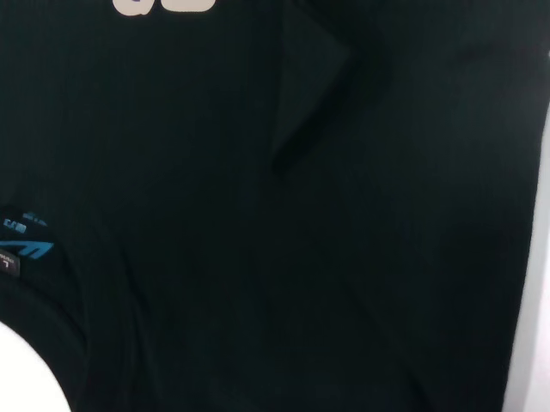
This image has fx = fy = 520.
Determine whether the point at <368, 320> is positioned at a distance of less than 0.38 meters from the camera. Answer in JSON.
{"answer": true}
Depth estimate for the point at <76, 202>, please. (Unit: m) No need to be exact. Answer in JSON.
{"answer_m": 0.28}
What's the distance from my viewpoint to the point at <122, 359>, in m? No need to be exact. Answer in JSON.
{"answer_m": 0.25}
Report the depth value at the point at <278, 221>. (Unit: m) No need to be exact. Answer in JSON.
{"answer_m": 0.23}
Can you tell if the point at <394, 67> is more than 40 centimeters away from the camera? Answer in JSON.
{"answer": false}
